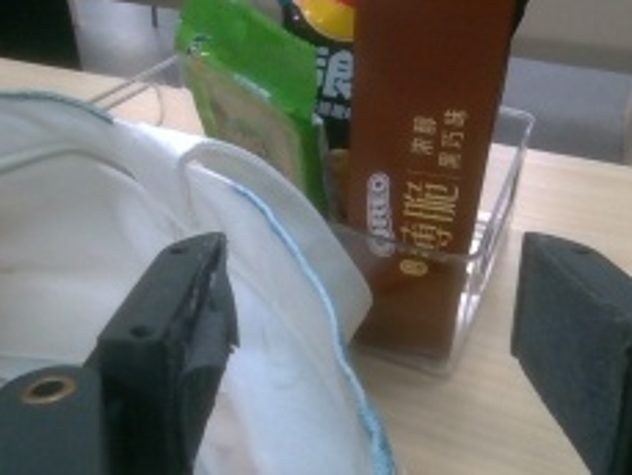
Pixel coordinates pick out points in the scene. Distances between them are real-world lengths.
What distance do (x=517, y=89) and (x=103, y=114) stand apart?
2.151m

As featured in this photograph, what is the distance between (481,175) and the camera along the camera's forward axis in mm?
233

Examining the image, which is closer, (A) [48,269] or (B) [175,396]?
(B) [175,396]

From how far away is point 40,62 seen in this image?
1479 mm

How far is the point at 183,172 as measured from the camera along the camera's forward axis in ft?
0.541

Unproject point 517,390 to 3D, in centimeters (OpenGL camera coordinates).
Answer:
(9.7, -7.4, -28.9)

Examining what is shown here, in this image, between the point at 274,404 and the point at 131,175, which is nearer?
the point at 274,404

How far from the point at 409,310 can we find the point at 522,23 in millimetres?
1375

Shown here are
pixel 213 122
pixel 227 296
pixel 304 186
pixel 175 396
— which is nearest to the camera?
pixel 175 396

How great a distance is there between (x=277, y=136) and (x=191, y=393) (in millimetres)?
189

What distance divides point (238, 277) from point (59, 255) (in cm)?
15.6

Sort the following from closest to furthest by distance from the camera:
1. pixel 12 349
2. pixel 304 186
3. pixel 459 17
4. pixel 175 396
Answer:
pixel 175 396 → pixel 459 17 → pixel 304 186 → pixel 12 349

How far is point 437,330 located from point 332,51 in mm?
143

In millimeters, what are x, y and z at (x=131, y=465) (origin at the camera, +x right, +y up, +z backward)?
(-22, -27, -72)

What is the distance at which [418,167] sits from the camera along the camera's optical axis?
9.33 inches

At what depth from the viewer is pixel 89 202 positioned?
0.258m

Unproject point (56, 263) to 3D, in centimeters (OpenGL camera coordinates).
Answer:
(-12.9, -1.3, -29.9)

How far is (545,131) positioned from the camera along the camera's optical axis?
1877mm

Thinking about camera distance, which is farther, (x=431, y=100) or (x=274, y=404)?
(x=431, y=100)

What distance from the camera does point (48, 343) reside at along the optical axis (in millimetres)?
286

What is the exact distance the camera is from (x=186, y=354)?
0.076 metres

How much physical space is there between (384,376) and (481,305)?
0.253 ft

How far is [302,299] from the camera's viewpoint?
14.1 cm
